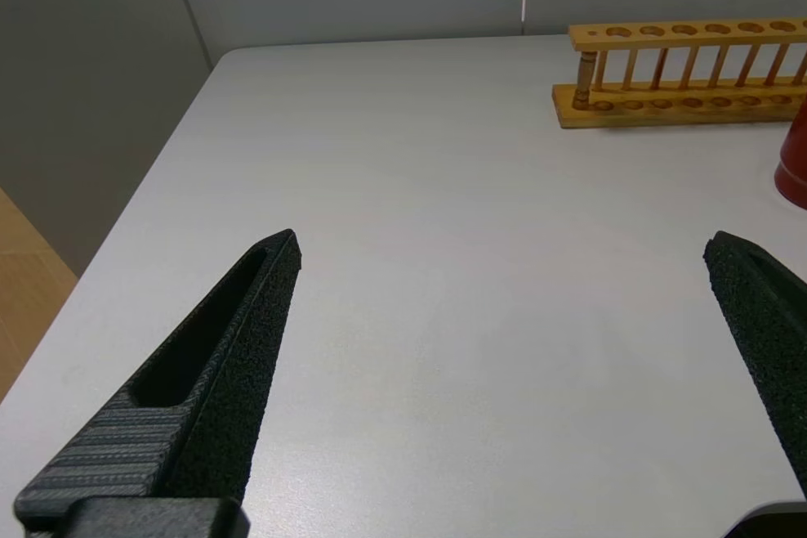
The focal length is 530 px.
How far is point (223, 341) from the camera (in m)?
0.08
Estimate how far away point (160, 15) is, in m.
0.53
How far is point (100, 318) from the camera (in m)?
0.31
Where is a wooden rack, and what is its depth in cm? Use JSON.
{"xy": [688, 100], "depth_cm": 43.5}
